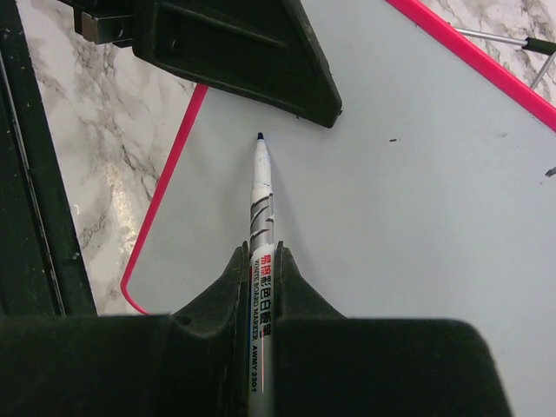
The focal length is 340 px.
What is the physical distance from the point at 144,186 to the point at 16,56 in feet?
0.655

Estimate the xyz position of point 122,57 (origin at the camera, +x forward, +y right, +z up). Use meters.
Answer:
(0.374, -0.174, 0.169)

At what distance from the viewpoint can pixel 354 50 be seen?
0.446 feet

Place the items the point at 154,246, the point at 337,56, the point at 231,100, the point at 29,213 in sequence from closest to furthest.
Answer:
the point at 337,56
the point at 231,100
the point at 154,246
the point at 29,213

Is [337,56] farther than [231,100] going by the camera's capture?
No

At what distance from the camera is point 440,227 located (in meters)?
0.173

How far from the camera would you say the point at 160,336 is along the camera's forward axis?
3.6 cm

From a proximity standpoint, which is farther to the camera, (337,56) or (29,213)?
(29,213)

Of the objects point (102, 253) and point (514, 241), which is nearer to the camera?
point (514, 241)

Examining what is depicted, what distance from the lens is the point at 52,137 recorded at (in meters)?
0.352

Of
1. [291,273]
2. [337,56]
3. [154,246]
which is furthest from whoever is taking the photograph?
[154,246]

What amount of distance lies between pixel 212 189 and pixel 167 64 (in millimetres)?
77

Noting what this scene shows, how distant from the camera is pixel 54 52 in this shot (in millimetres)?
365

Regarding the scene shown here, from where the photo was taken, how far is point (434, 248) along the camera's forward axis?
0.181 metres

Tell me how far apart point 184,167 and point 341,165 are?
8.9 cm

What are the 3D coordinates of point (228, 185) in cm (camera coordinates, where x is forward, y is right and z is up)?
(19.4, -3.0, 1.4)

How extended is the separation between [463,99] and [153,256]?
217mm

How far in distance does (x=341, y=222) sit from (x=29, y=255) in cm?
32.0

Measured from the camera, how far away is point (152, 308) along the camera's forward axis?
0.291m

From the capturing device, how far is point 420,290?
20.1cm

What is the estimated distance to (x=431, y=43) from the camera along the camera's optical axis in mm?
127

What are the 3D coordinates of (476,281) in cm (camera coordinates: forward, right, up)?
(18.6, 10.8, -3.9)

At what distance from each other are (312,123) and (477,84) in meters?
0.068
